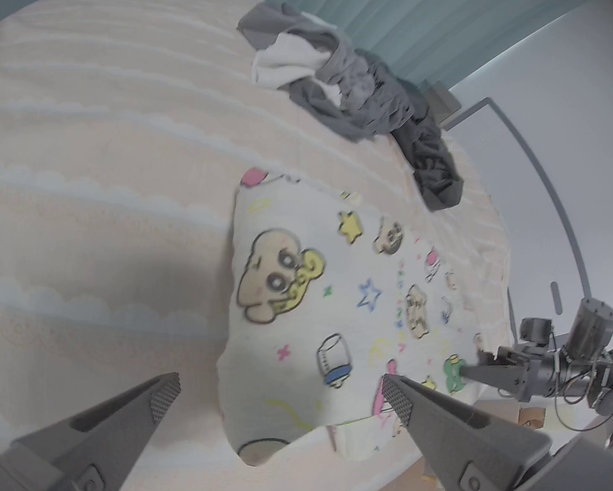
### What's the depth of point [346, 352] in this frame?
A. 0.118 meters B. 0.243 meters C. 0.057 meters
A

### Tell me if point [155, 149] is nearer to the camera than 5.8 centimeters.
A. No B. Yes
A

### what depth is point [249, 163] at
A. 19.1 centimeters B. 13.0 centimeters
A

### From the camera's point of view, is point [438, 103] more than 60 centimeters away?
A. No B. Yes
B

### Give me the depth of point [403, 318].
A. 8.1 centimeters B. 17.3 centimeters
B

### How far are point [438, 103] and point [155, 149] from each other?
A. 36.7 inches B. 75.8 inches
B

